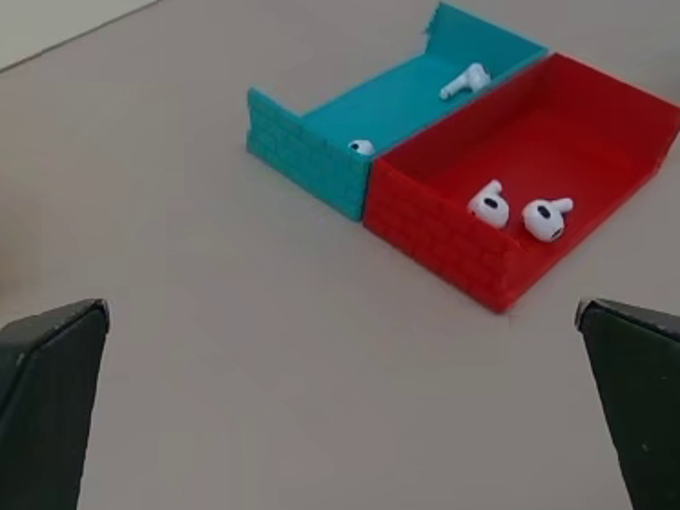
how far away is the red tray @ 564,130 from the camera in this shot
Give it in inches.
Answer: about 14.2 inches
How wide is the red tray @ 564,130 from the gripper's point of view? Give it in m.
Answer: about 0.078 metres
